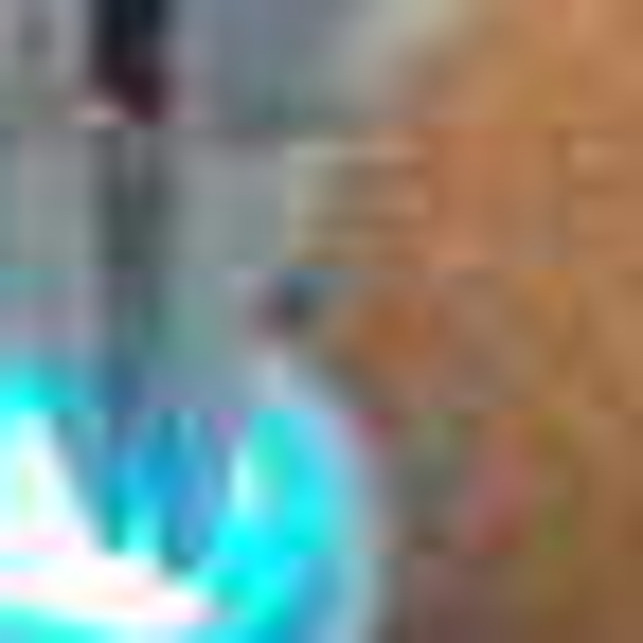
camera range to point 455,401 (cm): 27
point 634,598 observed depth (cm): 25
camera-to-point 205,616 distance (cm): 20
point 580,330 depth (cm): 28
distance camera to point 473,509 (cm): 26
